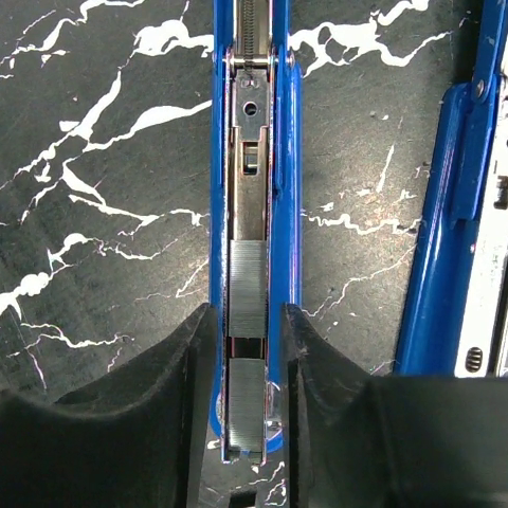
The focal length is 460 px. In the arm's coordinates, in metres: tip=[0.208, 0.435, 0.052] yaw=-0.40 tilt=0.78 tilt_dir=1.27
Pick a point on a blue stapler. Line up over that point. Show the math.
Blue stapler: pixel (501, 108)
Going straight down, the gripper lands at: (247, 310)
Gap right in the image: about 0.080 m
Gap up in the image: about 0.064 m
Image right, in the arm's axes = (cos(yaw), sin(yaw)) = (cos(-0.40), sin(-0.40)) = (0.921, -0.389)
Image up, in the arm's axes = (-sin(yaw), cos(yaw)) = (0.389, 0.921)
Move = gap right * image right + gap up * image up = 0.080 * (0.921, -0.389) + 0.064 * (0.389, 0.921) = (0.099, 0.028) m
New position = tip + move = (0.208, 0.435) + (0.099, 0.028) = (0.307, 0.463) m
Length of the move = sqrt(0.099^2 + 0.028^2) = 0.103 m
Lined up before the move (within 0.02 m)? 0.103 >= 0.02, so no
